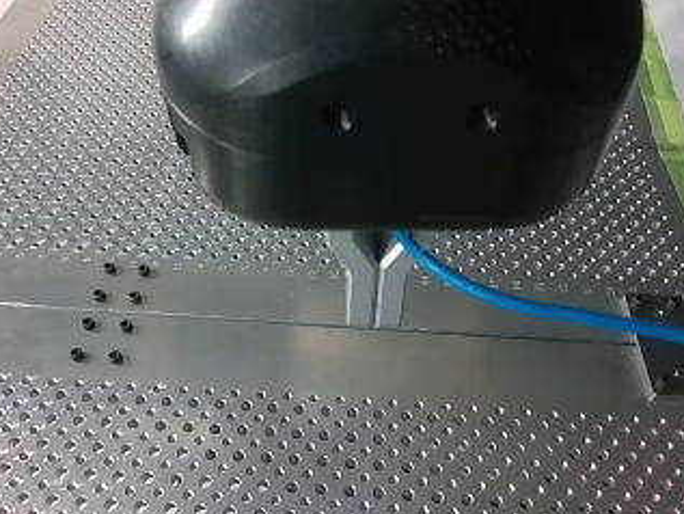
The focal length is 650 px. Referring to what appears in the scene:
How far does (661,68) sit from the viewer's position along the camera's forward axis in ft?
2.691

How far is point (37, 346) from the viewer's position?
51.5 centimetres

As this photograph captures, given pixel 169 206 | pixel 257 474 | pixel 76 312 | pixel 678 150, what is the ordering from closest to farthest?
pixel 257 474, pixel 76 312, pixel 169 206, pixel 678 150

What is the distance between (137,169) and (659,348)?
50.6 cm

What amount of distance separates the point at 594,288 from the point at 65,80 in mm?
614

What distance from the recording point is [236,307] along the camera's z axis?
0.548 meters

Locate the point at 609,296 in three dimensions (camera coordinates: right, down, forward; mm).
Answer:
(231, 35, 572)

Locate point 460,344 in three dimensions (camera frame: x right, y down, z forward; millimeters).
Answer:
(96, 71, 532)

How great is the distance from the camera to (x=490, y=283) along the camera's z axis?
57.8cm

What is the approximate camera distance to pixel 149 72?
77.7 centimetres

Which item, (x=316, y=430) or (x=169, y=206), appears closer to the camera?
(x=316, y=430)

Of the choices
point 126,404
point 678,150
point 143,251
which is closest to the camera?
point 126,404

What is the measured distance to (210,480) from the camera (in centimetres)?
45.1

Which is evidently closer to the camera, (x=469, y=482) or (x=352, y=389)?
(x=469, y=482)

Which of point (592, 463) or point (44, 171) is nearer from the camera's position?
point (592, 463)

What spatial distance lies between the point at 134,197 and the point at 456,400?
0.360 metres

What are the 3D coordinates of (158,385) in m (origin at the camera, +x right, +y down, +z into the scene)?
(-0.140, 0.098, 0.496)

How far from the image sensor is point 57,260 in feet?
1.892

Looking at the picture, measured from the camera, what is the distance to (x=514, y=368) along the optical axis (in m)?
0.519

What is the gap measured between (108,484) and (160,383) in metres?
0.083

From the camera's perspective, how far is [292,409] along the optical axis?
1.596ft

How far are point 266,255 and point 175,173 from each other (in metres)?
0.146

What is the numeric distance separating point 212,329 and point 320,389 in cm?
10.5
